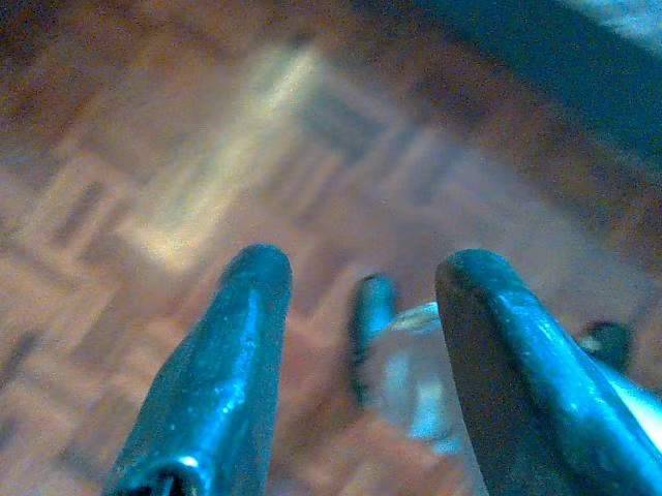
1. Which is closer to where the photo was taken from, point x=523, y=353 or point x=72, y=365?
point x=523, y=353
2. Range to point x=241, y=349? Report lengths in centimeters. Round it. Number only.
6
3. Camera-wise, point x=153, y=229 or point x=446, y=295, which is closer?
point x=446, y=295
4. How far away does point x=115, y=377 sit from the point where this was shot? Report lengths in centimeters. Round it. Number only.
70
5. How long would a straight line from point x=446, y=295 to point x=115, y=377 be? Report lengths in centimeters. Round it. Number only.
75
